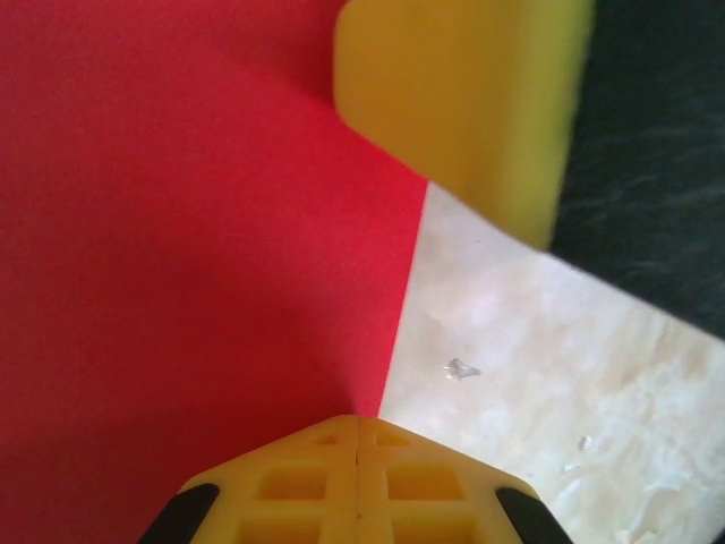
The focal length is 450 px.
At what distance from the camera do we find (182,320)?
0.075 metres

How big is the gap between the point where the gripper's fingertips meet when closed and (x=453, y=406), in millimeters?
34

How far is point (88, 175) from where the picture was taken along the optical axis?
63mm

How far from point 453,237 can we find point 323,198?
3.6 cm

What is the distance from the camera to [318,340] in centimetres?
8.9

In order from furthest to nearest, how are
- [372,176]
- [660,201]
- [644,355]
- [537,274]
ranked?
[644,355]
[537,274]
[372,176]
[660,201]

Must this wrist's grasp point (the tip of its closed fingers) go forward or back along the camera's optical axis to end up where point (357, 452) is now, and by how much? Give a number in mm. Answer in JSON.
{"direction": "back", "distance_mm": 20}

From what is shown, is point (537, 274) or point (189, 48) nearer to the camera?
point (189, 48)

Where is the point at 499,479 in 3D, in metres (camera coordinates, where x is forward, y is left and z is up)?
(0.066, -0.021, -0.030)

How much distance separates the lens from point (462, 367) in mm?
116

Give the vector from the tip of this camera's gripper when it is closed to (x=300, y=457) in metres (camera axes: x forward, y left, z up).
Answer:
(-0.022, 0.010, 0.005)

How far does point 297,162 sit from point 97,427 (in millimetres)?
55

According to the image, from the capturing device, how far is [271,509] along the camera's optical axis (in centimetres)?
5.8

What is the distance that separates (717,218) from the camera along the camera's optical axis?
0.103 feet

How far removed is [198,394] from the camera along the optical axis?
0.079m

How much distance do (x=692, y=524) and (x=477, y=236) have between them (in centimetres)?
26.9

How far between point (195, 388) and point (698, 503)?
30.4 cm

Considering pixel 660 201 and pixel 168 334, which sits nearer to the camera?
pixel 660 201

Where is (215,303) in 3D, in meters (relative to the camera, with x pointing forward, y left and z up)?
(0.077, 0.024, -0.005)

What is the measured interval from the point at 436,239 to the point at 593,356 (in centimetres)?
8.7

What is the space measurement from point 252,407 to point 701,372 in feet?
0.734

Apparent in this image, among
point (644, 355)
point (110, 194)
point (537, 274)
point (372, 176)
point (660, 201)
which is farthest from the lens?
point (644, 355)

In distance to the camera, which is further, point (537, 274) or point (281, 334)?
point (537, 274)

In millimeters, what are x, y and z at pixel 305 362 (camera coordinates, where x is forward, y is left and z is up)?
(89, 10, -17)

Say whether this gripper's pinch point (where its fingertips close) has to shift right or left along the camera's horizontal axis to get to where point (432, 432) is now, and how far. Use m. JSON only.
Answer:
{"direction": "right", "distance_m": 0.019}

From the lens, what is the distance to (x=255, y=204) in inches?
3.01

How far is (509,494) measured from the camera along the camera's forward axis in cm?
6.1
